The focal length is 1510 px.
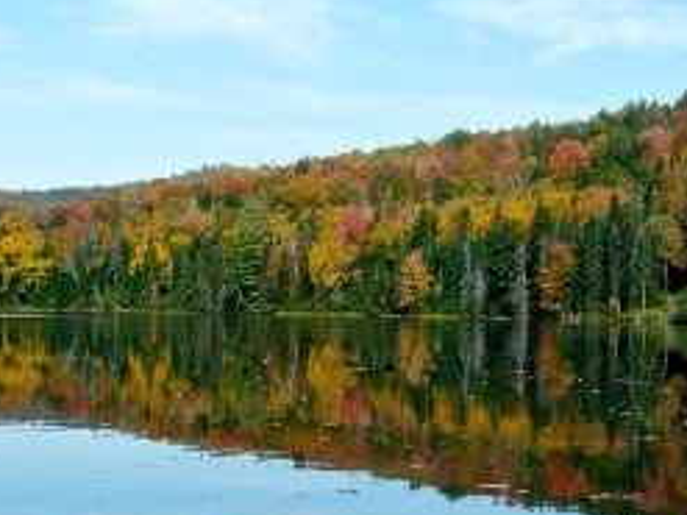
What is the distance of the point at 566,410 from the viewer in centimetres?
3627

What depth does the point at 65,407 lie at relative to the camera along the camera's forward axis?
36.6 meters

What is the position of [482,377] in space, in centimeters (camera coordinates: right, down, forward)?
(447, 388, 4891)

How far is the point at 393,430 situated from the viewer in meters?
32.2

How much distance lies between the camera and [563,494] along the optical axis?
22.7 m

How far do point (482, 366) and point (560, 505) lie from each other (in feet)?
112

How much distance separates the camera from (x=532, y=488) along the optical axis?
23.3m

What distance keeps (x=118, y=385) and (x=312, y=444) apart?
652 inches

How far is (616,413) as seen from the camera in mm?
35661

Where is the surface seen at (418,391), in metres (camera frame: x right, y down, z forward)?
(2.11, 3.80, 42.78)

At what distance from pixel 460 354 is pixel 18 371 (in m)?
21.4

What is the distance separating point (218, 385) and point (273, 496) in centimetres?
2305

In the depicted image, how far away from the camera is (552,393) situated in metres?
41.8

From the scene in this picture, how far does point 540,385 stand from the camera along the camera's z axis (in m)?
45.1

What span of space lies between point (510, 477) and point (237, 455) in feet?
17.7

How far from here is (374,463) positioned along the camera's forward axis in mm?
26464

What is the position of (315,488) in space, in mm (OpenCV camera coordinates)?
(-433, 3595, 23289)
